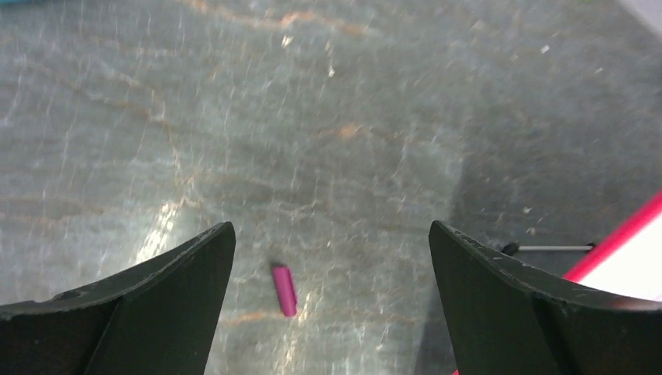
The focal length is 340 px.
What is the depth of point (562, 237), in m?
0.399
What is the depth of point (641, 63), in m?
0.479
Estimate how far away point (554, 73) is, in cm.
41.7
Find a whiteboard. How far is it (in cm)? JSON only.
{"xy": [632, 266], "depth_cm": 17.5}
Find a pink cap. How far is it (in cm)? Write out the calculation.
Location: (283, 290)
Opposite edges: (279, 264), (292, 316)
Size in pixels = √((292 − 279)² + (316 − 264)²) = 54 px
True size ≈ 4.4 cm
Distance = focal length × true size / size in pixels = 340 × 4.4 / 54 = 27.7 cm
